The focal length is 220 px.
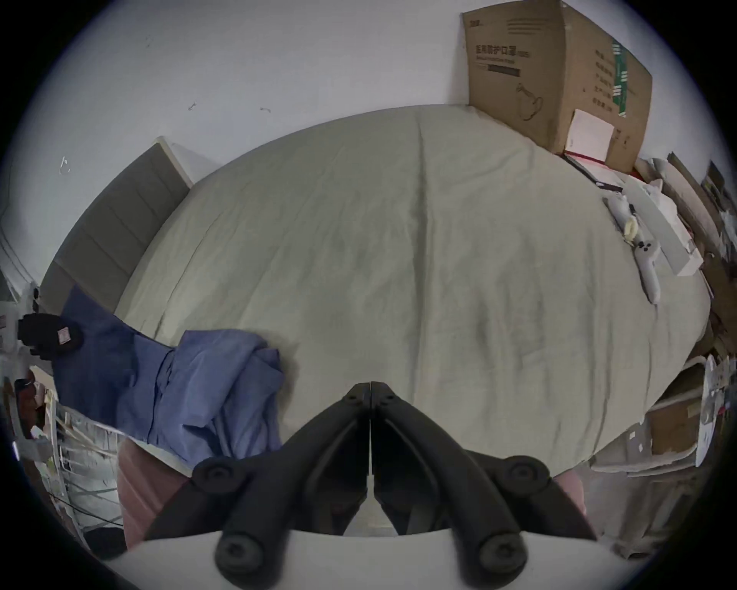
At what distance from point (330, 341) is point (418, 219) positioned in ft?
0.642

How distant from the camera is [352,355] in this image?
20.3cm

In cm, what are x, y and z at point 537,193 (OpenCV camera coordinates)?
(29.3, -17.7, 27.8)

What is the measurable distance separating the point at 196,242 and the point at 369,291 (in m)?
0.464

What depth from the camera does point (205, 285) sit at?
0.311m

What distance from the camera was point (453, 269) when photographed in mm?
231

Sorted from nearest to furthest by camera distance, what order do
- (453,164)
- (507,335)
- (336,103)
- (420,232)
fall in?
1. (507,335)
2. (420,232)
3. (453,164)
4. (336,103)

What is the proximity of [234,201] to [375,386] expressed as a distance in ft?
1.923

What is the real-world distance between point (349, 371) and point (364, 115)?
3.119 feet

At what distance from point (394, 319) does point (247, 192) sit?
0.527m

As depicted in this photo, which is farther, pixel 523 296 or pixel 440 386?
pixel 523 296

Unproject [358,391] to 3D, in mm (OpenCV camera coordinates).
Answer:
(-5, 46, 99)

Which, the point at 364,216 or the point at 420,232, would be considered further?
the point at 364,216

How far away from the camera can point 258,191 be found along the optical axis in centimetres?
45.8

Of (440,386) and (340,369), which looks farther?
(340,369)

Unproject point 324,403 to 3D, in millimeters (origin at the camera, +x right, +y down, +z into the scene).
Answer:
(-40, 100, 183)

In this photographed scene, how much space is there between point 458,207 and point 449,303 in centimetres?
16.2

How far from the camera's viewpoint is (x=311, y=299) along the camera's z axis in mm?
249

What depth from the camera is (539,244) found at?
0.225m

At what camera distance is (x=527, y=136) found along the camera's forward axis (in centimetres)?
43.1

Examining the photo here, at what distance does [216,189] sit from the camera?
60.0cm

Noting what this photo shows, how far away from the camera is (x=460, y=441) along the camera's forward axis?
14.3 cm

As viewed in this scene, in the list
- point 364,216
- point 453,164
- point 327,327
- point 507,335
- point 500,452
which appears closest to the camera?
point 500,452
